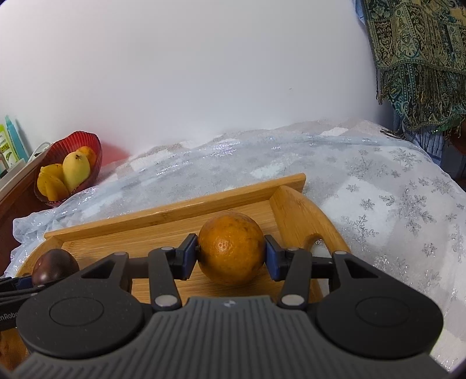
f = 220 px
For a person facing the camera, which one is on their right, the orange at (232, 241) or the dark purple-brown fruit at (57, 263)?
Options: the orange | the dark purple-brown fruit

the dark purple-brown fruit

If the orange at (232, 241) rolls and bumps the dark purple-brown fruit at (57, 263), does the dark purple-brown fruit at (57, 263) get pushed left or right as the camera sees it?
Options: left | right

left

